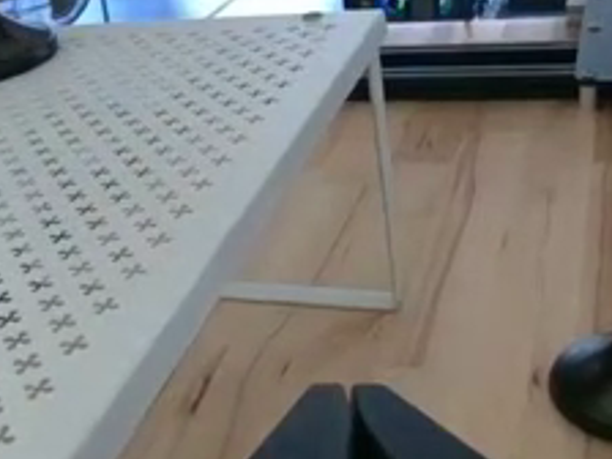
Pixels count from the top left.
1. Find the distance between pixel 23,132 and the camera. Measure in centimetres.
34.0 cm.
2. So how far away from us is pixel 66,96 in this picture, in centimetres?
36.8 cm.
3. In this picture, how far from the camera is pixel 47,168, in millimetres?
307 mm.
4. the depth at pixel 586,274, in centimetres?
48.8 cm.
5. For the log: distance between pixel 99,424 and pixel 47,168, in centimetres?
14.4 cm.
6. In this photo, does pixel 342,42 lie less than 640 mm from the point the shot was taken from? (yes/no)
Yes.
